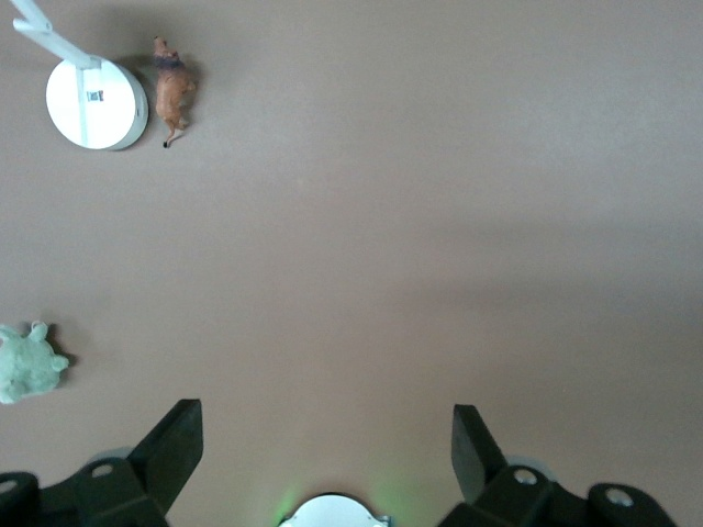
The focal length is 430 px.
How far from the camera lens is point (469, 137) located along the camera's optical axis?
1.933ft

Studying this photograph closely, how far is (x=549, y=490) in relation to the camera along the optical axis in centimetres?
10.1

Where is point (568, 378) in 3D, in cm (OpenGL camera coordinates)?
(33.5, -17.3, -66.4)

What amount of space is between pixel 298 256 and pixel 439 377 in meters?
0.290

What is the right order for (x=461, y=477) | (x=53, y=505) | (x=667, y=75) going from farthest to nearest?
(x=667, y=75) → (x=461, y=477) → (x=53, y=505)

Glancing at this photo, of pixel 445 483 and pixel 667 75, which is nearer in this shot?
pixel 667 75

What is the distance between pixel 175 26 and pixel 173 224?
26.7 centimetres

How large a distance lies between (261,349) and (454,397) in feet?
1.026

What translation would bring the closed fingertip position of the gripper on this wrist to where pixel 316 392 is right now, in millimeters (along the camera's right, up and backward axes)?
(-50, -136, -512)

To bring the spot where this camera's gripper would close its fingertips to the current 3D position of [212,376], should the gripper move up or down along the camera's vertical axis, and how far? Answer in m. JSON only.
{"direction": "down", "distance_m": 0.109}

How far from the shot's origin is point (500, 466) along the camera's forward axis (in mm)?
114

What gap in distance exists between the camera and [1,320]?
0.659 meters

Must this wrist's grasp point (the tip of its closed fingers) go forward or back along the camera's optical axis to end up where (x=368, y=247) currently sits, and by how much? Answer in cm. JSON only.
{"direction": "forward", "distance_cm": 46.0}

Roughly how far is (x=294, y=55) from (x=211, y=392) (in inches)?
20.49

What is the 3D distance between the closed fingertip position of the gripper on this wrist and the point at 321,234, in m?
0.472

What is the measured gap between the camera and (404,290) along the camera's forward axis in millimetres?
638

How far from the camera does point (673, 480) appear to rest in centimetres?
70.0

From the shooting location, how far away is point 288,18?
0.560 metres

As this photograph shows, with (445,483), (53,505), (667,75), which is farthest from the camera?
(445,483)

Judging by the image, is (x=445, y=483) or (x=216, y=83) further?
(x=445, y=483)

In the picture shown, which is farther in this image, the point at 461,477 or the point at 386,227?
the point at 386,227

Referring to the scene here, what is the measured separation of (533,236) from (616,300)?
166 mm

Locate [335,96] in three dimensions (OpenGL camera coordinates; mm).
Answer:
(-27, 235, -580)

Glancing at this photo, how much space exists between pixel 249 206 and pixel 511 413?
51.9 cm

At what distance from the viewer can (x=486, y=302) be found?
0.640m

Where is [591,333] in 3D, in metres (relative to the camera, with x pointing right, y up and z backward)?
(0.363, -0.100, -0.648)

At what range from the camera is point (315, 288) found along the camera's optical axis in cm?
63.9
